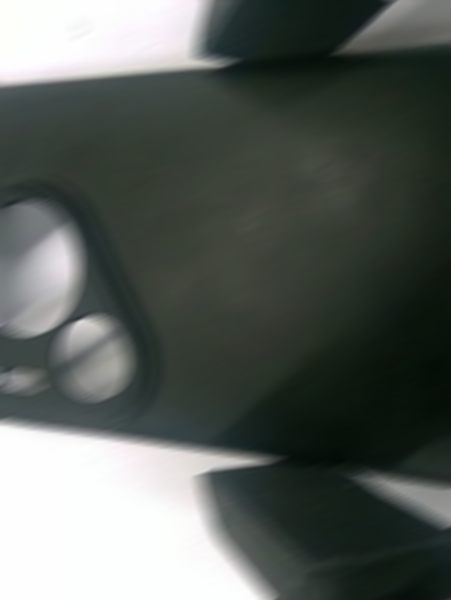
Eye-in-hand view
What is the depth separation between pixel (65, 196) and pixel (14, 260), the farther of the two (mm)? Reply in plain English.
About 23 millimetres.
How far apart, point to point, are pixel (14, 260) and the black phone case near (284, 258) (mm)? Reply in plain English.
70 millimetres or so.
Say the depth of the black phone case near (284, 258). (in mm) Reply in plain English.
Roughly 84 millimetres.
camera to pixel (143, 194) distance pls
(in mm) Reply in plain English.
93 millimetres.
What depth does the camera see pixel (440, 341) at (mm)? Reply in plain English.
78 millimetres, roughly.
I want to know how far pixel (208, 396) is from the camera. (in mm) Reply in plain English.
I'd estimate 92 millimetres.
